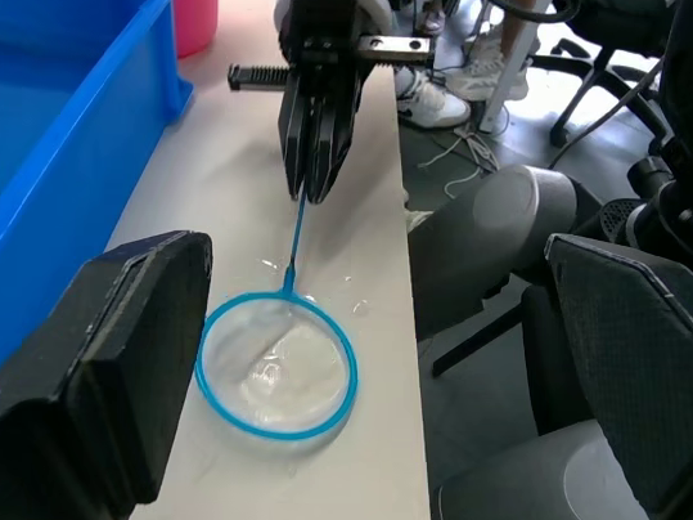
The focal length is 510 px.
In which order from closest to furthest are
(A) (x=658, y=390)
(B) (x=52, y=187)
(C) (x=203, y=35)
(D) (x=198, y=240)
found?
1. (A) (x=658, y=390)
2. (D) (x=198, y=240)
3. (B) (x=52, y=187)
4. (C) (x=203, y=35)

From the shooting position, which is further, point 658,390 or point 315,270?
point 315,270

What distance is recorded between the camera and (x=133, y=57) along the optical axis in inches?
9.61

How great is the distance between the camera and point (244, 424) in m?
0.213

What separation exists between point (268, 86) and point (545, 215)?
24.6cm

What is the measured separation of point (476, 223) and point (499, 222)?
0.024 metres

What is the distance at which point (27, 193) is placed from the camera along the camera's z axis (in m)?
0.170

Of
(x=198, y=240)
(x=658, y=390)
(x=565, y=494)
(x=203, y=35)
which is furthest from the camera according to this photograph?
(x=203, y=35)

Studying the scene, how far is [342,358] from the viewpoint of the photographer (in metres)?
0.239

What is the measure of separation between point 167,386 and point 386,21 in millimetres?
260

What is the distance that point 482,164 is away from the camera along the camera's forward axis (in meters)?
1.393

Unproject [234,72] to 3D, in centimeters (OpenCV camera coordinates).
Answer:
(-6.5, -10.9, 29.8)

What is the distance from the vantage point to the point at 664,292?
0.068 meters

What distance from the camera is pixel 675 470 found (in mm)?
63

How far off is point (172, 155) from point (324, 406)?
7.21 inches

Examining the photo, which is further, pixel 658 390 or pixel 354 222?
pixel 354 222

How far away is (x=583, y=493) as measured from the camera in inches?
10.43

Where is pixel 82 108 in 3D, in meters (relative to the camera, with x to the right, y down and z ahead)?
(-0.105, -0.060, 0.202)

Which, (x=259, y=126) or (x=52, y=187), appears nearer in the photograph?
(x=52, y=187)

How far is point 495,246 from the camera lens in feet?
1.423

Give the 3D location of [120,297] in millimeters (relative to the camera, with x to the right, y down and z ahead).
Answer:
(-29, 5, 65)

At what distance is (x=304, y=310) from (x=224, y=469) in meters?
0.082

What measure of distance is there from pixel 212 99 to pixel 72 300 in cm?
31.5
